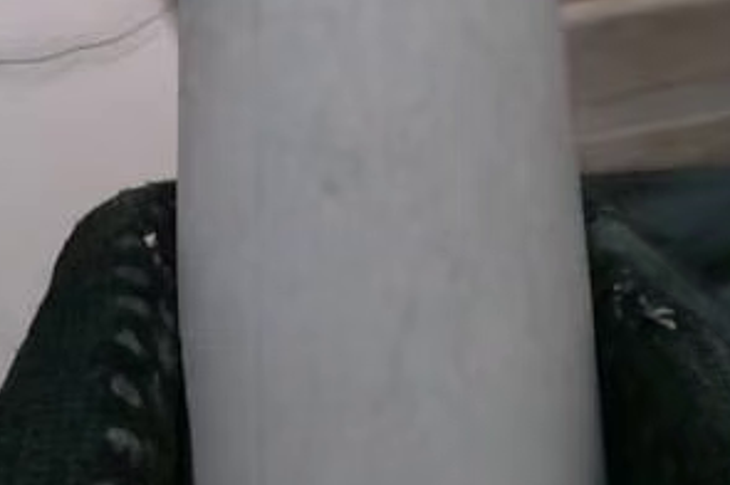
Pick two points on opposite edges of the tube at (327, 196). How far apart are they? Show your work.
True size ≈ 3.0 cm
Edge pixels: (179, 210), (578, 175)
Size in pixels = √((578 − 179)² + (210 − 175)²) = 401 px
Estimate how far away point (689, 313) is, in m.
0.071
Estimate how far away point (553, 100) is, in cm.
7.5
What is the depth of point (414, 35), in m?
0.070
